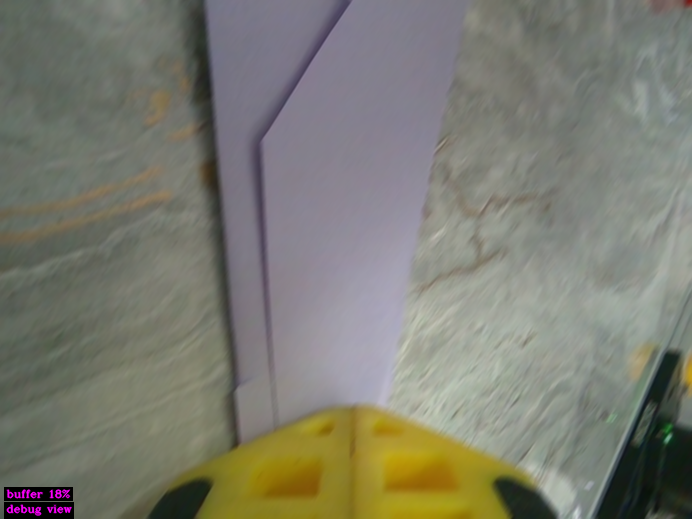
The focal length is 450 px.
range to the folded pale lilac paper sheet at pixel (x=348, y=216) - 90 mm
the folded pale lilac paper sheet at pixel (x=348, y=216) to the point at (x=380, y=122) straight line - 21 mm
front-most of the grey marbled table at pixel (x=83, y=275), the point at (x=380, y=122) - The grey marbled table at pixel (x=83, y=275)
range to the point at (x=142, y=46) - 61 mm
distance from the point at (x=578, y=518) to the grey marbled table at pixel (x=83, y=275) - 275 mm
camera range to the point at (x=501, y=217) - 140 mm
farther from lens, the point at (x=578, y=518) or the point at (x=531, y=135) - The point at (x=578, y=518)
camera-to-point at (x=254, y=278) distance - 75 mm
